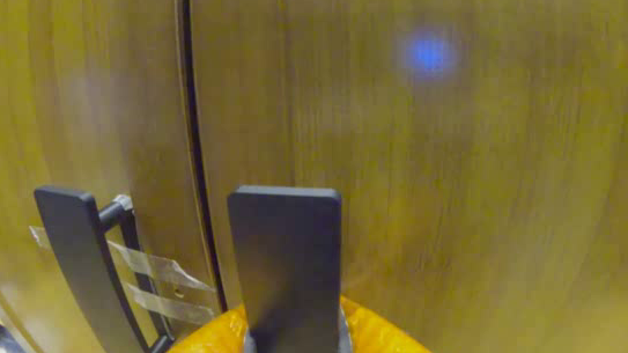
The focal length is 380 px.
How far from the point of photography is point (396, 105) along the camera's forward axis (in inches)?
4.44

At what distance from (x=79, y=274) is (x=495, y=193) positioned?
16.1cm

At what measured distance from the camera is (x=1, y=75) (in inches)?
5.22

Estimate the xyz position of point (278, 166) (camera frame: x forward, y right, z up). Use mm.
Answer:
(127, -12, 4)

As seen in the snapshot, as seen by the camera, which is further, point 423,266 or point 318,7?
point 423,266

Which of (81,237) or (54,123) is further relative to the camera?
(54,123)

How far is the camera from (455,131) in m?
0.113

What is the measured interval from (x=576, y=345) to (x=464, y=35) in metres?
0.190

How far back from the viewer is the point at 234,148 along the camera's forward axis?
0.128 metres

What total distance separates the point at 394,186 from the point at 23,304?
304 millimetres

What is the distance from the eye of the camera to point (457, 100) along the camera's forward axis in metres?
0.108

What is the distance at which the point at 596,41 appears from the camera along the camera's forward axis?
90 millimetres

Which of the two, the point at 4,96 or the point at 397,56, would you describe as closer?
the point at 397,56

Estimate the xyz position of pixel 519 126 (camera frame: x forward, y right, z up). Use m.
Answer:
(0.108, 0.068, 0.018)

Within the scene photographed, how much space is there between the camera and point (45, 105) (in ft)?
0.443

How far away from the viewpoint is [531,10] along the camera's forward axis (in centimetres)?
9.2

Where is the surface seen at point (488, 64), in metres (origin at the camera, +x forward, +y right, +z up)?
(0.102, 0.055, 0.039)

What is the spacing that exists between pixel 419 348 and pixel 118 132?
143mm

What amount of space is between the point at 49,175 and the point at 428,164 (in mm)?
173

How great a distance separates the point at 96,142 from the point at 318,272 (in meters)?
0.110

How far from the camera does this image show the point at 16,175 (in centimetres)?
15.6
